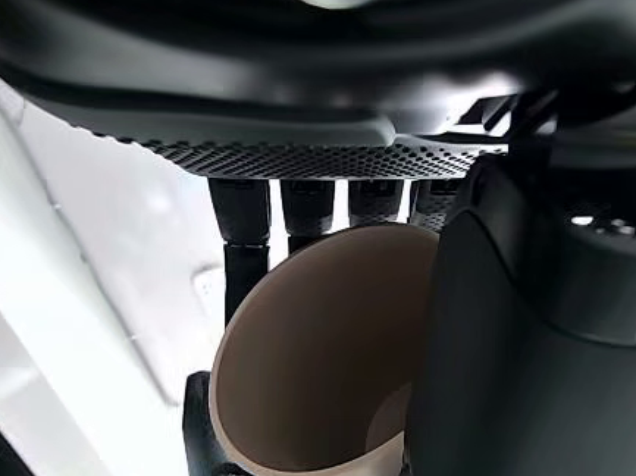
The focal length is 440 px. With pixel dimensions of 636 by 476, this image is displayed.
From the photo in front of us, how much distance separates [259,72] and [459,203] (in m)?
0.037

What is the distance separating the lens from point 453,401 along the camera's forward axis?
0.239 feet

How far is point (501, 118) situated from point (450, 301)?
36mm

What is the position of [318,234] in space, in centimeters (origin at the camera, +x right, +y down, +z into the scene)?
(0.0, -0.1, 16.7)

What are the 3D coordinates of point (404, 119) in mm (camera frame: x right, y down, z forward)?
(13, -17, 66)

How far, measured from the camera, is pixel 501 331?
63mm

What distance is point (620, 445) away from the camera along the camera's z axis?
0.060 m

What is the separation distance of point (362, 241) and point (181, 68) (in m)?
0.086

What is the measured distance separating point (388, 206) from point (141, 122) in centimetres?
9.9

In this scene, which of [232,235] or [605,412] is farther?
[232,235]

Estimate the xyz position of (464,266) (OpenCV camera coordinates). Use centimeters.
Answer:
(2.4, 0.5, 7.0)

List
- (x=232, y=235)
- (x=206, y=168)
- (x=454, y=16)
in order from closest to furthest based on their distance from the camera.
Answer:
(x=454, y=16) → (x=206, y=168) → (x=232, y=235)

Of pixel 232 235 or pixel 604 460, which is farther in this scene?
pixel 232 235

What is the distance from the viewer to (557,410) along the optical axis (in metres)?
0.060

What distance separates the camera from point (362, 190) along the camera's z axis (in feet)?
0.487

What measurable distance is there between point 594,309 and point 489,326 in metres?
0.015

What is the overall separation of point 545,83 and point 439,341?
0.144 feet

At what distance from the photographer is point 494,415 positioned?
6.5 cm

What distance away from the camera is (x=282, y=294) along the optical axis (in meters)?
0.136

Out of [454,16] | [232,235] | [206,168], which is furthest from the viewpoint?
[232,235]

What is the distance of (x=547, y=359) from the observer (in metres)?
0.059

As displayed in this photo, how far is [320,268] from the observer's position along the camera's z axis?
0.139m
